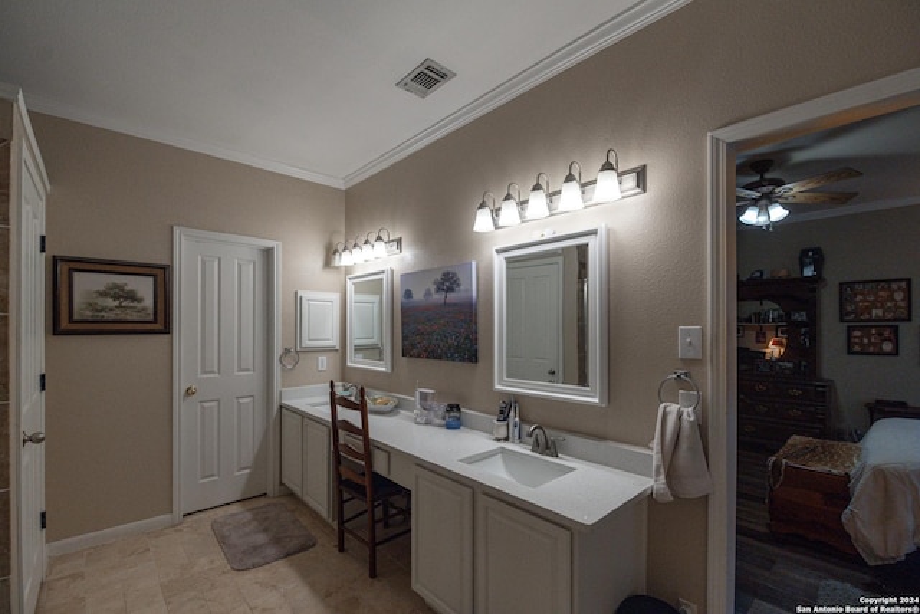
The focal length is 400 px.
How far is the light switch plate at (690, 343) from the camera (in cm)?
157.0
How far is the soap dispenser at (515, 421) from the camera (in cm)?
213.1
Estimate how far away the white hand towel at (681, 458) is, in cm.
150.6
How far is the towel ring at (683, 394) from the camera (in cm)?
158.3
